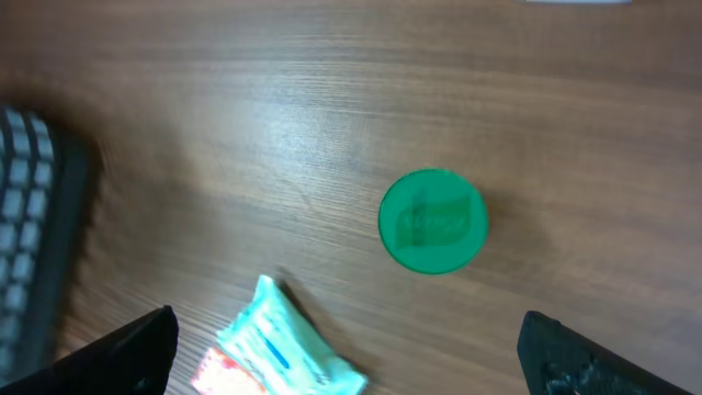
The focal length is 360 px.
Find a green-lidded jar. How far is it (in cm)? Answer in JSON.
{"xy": [432, 214], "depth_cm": 21.2}
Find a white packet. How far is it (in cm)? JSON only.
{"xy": [271, 340], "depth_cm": 30.1}
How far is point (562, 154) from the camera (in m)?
0.272
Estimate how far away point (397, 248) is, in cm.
21.6
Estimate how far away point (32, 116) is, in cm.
37.9
